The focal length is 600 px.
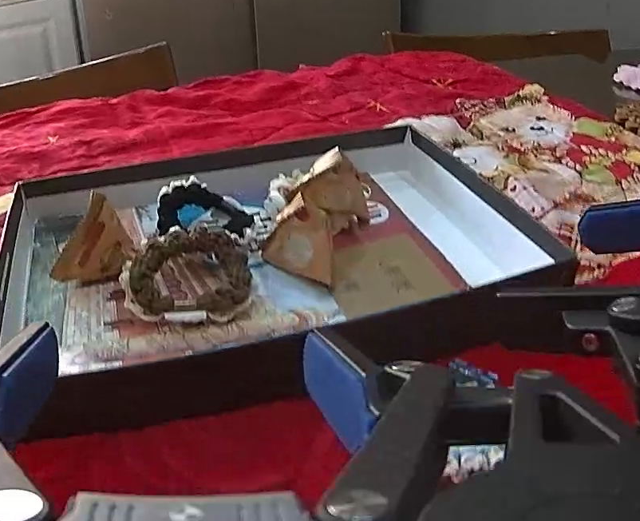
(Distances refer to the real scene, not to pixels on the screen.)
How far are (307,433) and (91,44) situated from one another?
1.34m

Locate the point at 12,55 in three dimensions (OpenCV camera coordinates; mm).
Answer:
(-920, -619, 1551)

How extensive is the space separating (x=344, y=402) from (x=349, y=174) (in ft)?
0.92

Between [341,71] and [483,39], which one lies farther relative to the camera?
[483,39]

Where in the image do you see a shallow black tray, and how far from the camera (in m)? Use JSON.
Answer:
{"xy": [2, 276], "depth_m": 0.310}

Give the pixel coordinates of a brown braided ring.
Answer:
[146,280]

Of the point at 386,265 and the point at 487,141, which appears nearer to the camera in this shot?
the point at 386,265

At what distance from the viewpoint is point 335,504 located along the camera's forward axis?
66mm

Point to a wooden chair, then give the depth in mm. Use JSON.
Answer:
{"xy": [26, 92], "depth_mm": 776}

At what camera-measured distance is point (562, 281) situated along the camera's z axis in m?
0.32

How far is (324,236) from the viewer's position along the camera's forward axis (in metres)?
0.35

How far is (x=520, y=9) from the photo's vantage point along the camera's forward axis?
1308mm

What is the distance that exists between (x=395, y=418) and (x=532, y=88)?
649 mm

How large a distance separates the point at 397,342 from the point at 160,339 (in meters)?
0.13

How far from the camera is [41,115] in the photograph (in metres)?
0.59

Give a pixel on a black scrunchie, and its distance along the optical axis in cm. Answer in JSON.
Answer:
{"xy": [186, 196], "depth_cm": 39.1}

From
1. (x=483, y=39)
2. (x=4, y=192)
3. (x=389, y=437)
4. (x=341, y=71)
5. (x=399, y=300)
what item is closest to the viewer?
(x=389, y=437)

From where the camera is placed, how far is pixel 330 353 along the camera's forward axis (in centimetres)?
13.3

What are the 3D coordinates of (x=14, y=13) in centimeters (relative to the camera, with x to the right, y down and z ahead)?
(-89.8, -74.1, 150.1)

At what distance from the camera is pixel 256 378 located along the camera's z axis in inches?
10.78

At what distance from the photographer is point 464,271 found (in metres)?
0.38
